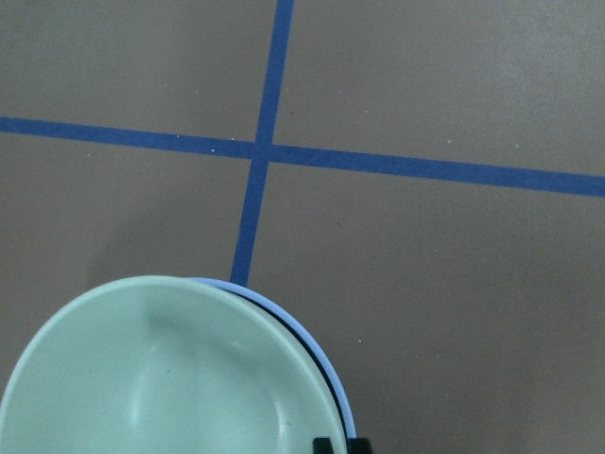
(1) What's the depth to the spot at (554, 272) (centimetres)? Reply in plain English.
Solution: The camera is separated from the spot at (554, 272) by 20.6 cm.
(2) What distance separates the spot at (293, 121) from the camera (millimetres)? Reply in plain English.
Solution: Seen from the camera, the spot at (293, 121) lies at a depth of 241 mm.
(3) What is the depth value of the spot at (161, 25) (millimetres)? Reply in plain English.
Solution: The range from the camera to the spot at (161, 25) is 264 mm.
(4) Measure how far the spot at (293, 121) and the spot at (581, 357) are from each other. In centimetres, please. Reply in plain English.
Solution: As the crow flies, the spot at (293, 121) to the spot at (581, 357) is 18.2 cm.
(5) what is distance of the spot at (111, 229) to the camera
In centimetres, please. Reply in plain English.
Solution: The z-distance from the camera to the spot at (111, 229) is 25.3 cm.
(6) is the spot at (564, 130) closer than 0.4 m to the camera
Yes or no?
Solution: Yes.
